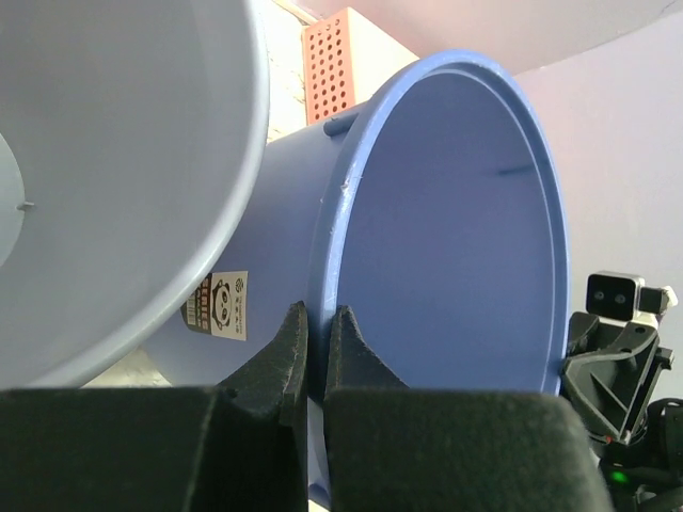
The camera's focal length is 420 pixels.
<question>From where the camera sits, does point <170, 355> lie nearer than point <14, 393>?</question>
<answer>No</answer>
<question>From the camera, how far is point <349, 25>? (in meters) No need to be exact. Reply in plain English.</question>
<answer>About 0.55 m from the camera.</answer>
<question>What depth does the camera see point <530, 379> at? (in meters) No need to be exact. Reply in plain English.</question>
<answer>0.29 m.</answer>
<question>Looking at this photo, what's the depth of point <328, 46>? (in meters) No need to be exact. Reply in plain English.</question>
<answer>About 0.57 m.</answer>
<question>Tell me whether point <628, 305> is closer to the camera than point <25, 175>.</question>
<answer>No</answer>
